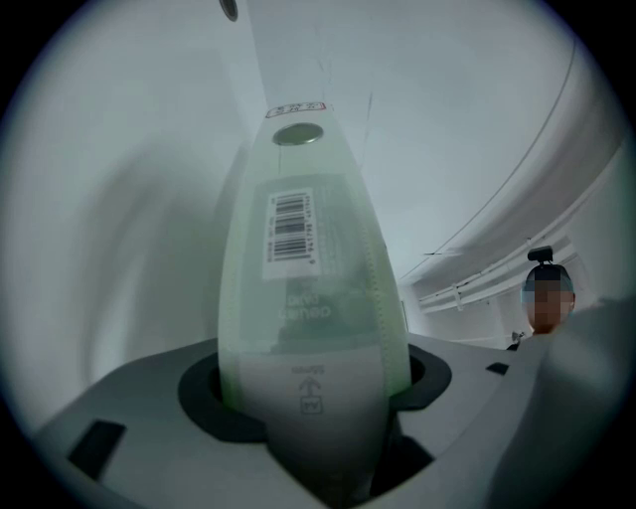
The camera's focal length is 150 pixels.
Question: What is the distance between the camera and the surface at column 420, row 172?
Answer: 602 mm from the camera.

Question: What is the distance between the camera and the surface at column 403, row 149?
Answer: 513 mm from the camera.

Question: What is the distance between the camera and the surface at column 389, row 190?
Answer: 714 mm from the camera.

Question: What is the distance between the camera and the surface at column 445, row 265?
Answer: 1678 mm from the camera.

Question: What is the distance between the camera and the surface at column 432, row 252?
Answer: 1321 mm from the camera.

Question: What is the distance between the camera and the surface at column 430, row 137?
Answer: 444 mm from the camera.

